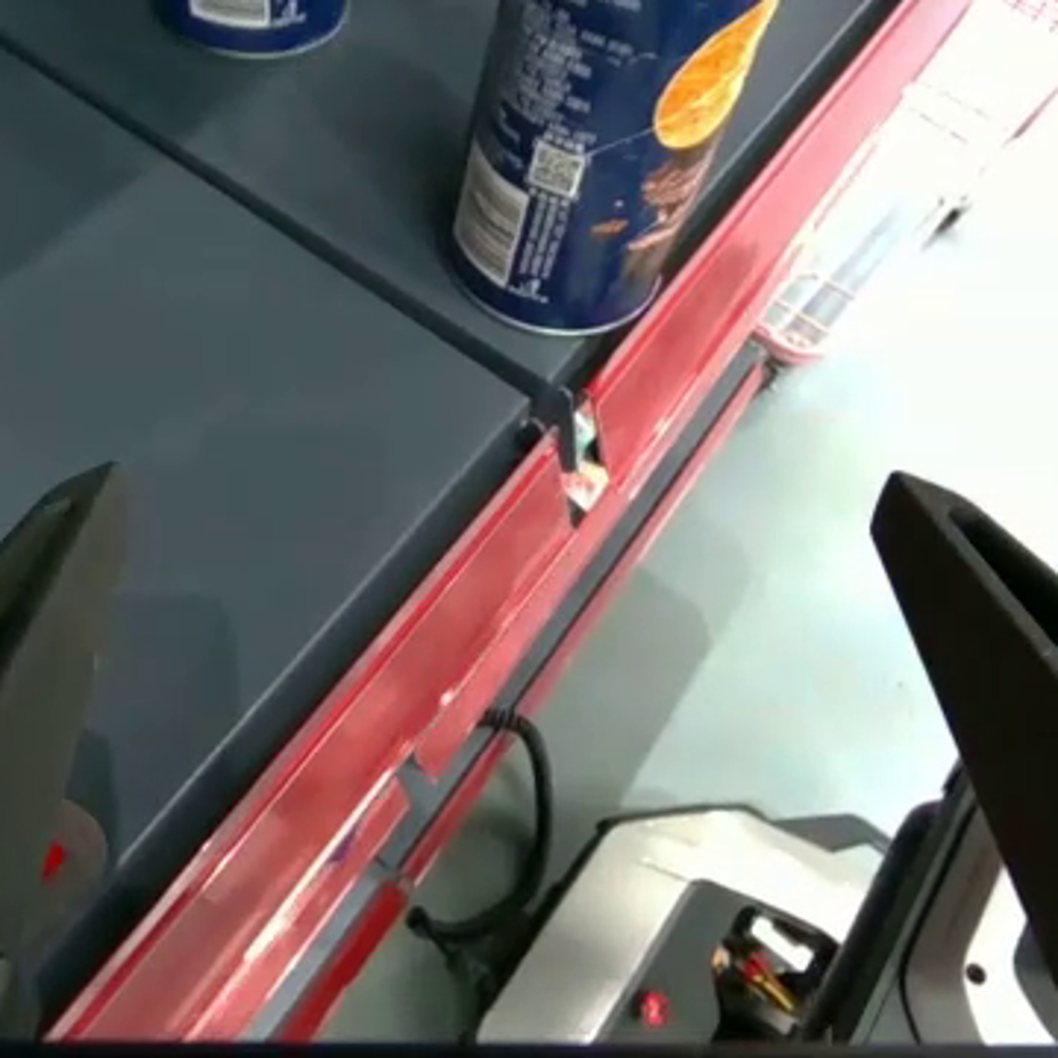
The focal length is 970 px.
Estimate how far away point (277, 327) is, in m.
0.268
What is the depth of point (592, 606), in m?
1.182
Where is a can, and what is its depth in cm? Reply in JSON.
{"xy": [609, 86], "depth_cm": 21.2}
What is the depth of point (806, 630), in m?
1.274
